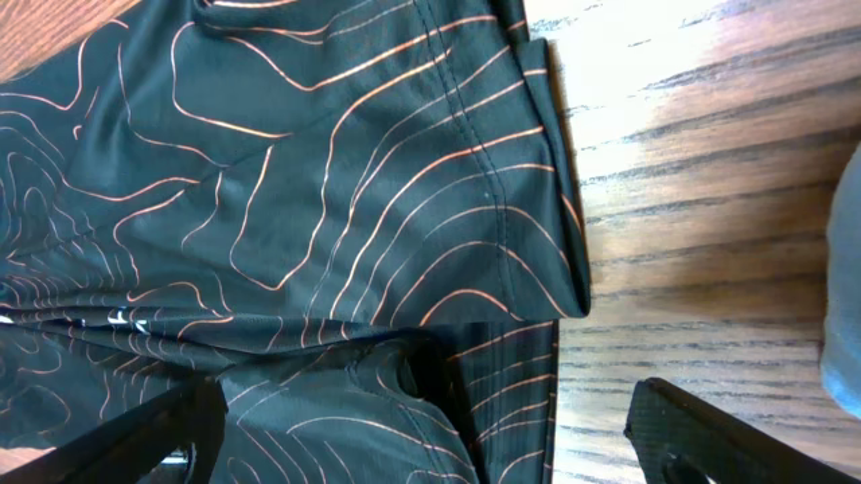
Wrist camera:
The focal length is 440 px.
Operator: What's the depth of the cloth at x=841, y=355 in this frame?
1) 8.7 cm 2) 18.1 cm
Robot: 1
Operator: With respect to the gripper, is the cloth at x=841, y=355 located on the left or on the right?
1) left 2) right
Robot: 2
